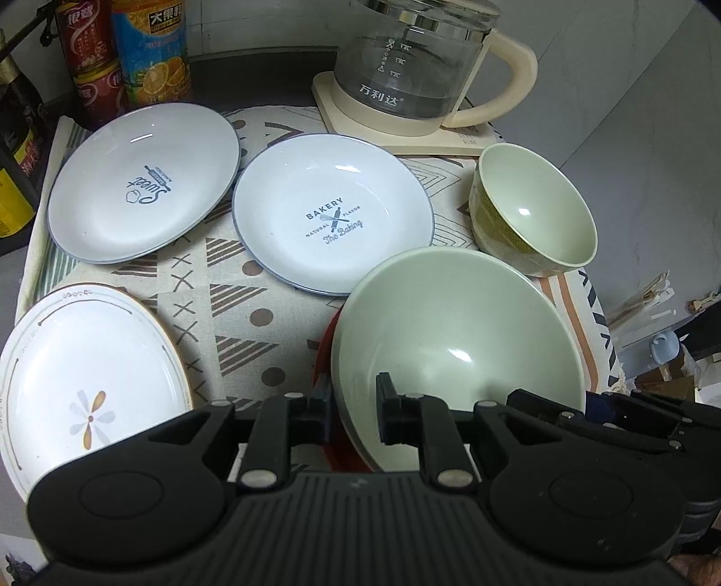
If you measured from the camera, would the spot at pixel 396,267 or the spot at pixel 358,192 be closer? the spot at pixel 396,267
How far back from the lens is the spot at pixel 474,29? It's about 226 mm away.
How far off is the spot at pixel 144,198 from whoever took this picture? Depth: 273 mm.
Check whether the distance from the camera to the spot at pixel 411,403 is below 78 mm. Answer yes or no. No
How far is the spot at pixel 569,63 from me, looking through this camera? The depth is 470 mm.
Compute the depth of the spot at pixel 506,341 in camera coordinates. The camera is 210 mm from the spot at pixel 506,341.
